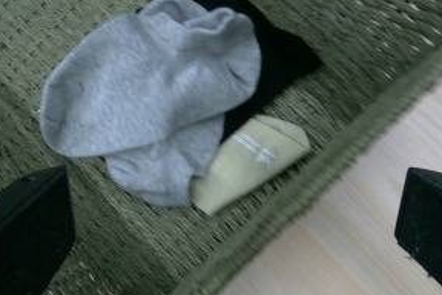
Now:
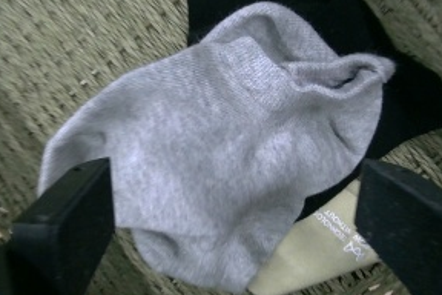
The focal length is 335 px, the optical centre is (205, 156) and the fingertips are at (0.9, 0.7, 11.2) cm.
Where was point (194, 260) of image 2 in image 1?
[147, 169]
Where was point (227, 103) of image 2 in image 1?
[151, 46]
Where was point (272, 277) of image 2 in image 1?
[212, 192]
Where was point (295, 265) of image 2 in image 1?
[226, 178]
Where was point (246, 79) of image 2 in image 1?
[162, 33]
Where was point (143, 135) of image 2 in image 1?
[105, 78]
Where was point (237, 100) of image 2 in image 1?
[158, 46]
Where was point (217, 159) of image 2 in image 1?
[150, 83]
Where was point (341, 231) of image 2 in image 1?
[253, 146]
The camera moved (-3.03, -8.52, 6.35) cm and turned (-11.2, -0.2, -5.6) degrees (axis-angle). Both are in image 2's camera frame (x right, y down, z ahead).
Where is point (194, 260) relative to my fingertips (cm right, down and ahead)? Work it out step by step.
In image 1: (147, 169)
Lens distortion: small
With the camera's turn undone = (147, 169) rotated by (11.2, 0.2, 5.6) degrees = (150, 97)
Parallax in y = 97 − 260 = -163 px
Pixels from centre = 97 − 156 = -59 px
Depth = (focal length × move down − pixels from centre × move ahead) ÷ parallax = (335 × (-8.52) − (-59) × 6.35) ÷ (-163) = (-2854.2 − (-374.65)) ÷ (-163) = -2479.55 ÷ (-163) = 15.2 cm
Right of the camera = (x − centre x) × depth ÷ focal length = (194 − 205) × 15.2 ÷ 335 = -0.5 cm
Down from the camera = (y − centre y) × depth ÷ focal length = (260 − 156) × 15.2 ÷ 335 = 4.7 cm
Offset = (right, down, depth) − fingertips = (-0.5, 4.7, 15.2) − (0.9, 0.7, 11.2) = (-1.4, 4.0, 4.0) cm
Between the fingers? no
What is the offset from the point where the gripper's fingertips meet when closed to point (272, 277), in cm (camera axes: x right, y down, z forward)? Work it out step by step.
In image 1: (212, 192)
Lens distortion: small
With the camera's turn undone = (212, 192) rotated by (11.2, 0.2, 5.6) degrees = (213, 127)
Parallax in y = 127 − 277 = -150 px
Pixels from centre = 127 − 156 = -29 px
Depth = (focal length × move down − pixels from centre × move ahead) ÷ parallax = (335 × (-8.52) − (-29) × 6.35) ÷ (-150) = (-2854.2 − (-184.15)) ÷ (-150) = -2670.05 ÷ (-150) = 17.8 cm
Right of the camera = (x − centre x) × depth ÷ focal length = (272 − 205) × 17.8 ÷ 335 = 3.6 cm
Down from the camera = (y − centre y) × depth ÷ focal length = (277 − 156) × 17.8 ÷ 335 = 6.4 cm
Offset = (right, down, depth) − fingertips = (3.6, 6.4, 17.8) − (0.9, 0.7, 11.2) = (2.7, 5.7, 6.6) cm
Between the fingers? no
